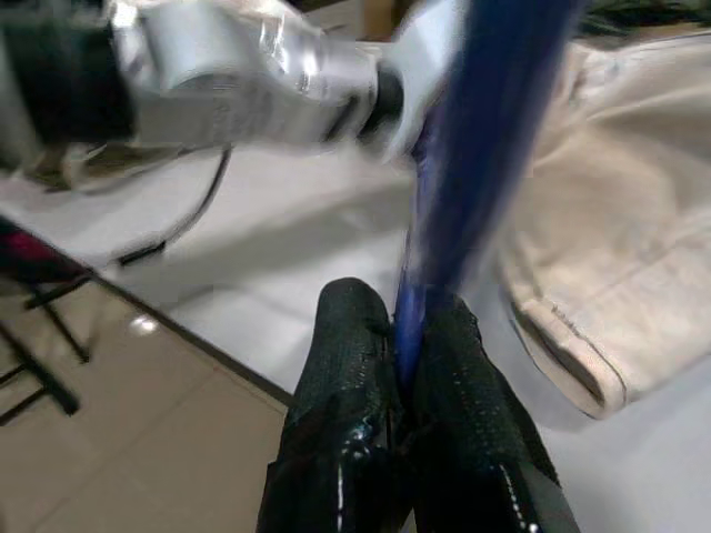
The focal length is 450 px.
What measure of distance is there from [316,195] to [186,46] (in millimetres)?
184

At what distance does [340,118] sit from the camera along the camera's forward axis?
0.814 ft

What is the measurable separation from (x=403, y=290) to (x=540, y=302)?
0.537ft

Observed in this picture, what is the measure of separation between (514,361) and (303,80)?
0.17 metres

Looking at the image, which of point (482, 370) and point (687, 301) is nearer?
point (482, 370)

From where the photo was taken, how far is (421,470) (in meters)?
0.06

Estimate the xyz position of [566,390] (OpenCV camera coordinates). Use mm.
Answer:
(91, 55, 195)

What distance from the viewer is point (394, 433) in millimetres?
62

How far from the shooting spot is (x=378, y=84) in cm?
24.5

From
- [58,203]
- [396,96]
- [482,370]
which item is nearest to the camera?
[482,370]

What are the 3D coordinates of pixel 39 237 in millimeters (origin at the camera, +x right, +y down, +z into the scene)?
(-260, -21, 367)

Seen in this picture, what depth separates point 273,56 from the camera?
8.37 inches

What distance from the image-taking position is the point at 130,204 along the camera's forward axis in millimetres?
388

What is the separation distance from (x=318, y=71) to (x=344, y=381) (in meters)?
0.20

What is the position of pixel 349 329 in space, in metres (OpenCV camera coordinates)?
(-0.001, 0.010, 0.071)

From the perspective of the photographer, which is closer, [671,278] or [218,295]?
[671,278]

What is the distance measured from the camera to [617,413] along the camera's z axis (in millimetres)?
186

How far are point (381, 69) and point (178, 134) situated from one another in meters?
0.11

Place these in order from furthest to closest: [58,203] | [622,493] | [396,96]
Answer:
[58,203] > [396,96] > [622,493]

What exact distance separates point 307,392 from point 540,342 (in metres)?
0.17

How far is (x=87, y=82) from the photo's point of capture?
0.18m

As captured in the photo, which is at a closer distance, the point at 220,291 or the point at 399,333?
the point at 399,333

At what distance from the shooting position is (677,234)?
224 millimetres
